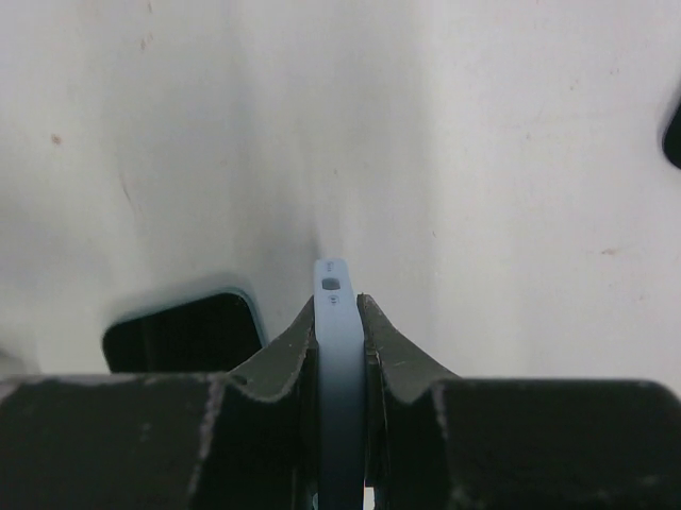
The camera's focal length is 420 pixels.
Operator: Along the viewing direction, how far away is the pale blue silicone phone case located at (332,283), in cm?
Robot: 14.4 cm
Operator: Along the viewing direction, how far away is pixel (542,293), in cm?
Robot: 21.0 cm
Operator: Along the viewing direction, how far away is pixel (636,220), in cm?
Robot: 20.9 cm
Operator: Along the viewing direction, how far away is pixel (336,31), in cm?
Robot: 19.1 cm
Operator: Along the viewing direction, how far away is pixel (276,57), in cm?
Robot: 19.0 cm
Operator: Along the viewing direction, how far away is pixel (114,101), in cm?
Robot: 18.7 cm
Operator: Work out how far pixel (304,20) is from the camera's viewpoint. (in cm)
Robot: 19.0 cm
Operator: Tell me the distance between pixel (276,57) and the pale blue silicone phone case located at (332,283). (in cm)
Robot: 11.4 cm
